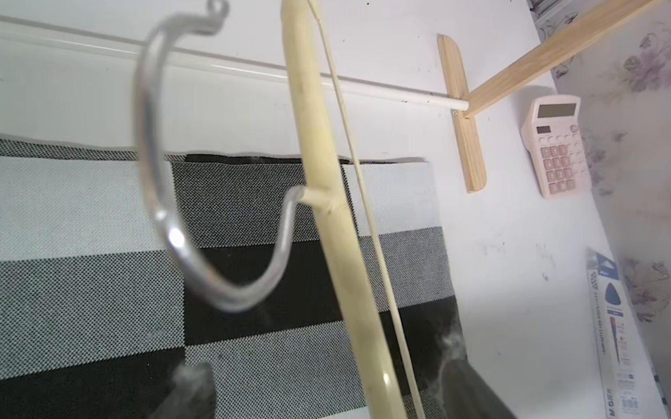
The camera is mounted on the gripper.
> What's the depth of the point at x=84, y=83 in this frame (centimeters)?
30.7 cm
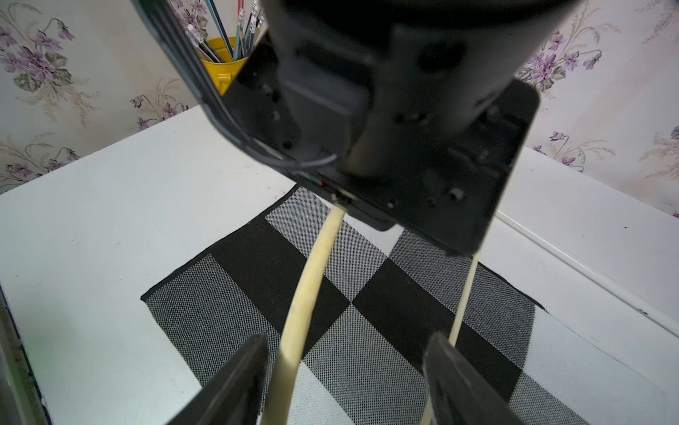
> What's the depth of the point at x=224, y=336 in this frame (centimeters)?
24.7 cm
